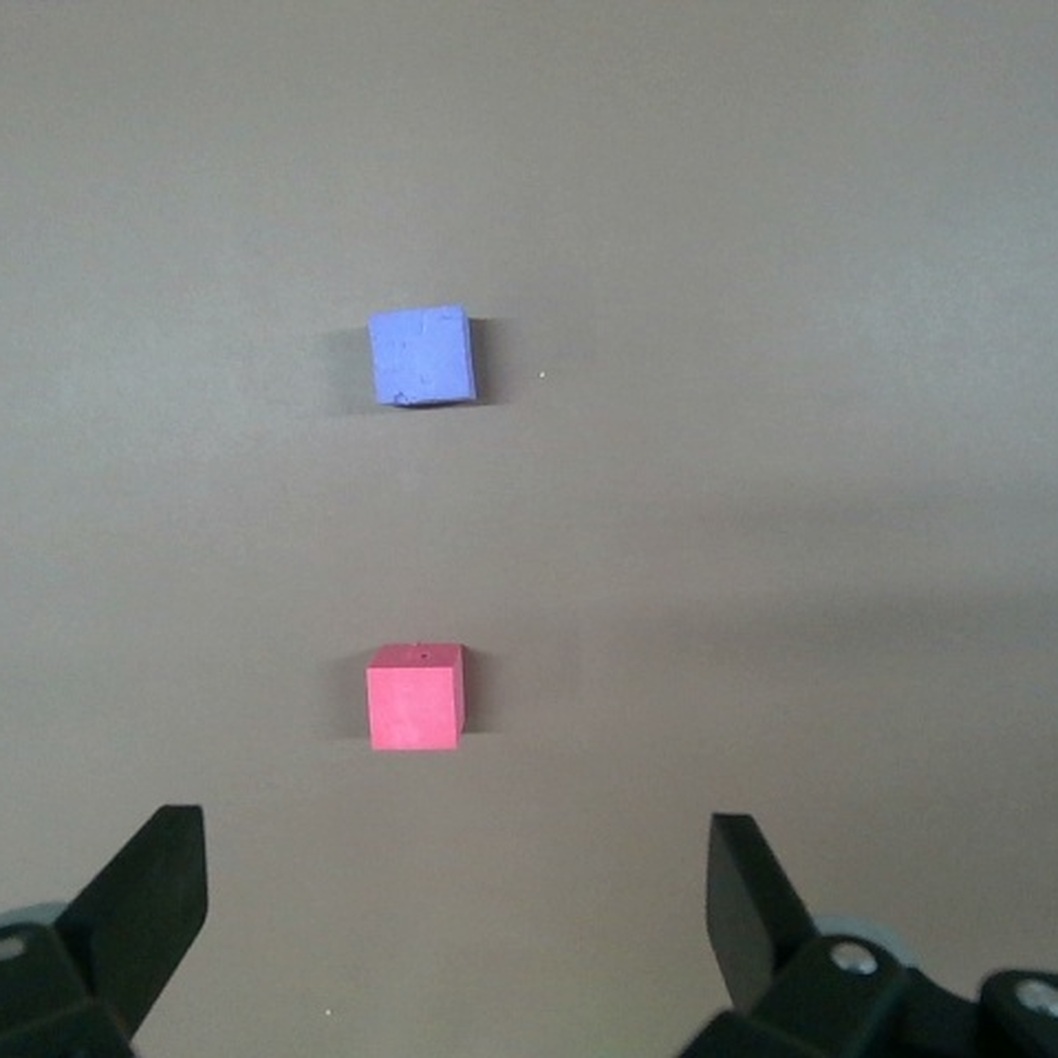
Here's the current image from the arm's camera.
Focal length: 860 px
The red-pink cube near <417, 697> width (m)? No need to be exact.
0.07 metres
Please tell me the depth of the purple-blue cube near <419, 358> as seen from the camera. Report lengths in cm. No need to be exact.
56 centimetres
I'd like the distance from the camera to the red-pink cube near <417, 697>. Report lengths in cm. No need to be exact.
59 centimetres
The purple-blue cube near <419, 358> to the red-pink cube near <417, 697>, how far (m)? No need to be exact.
0.23 metres
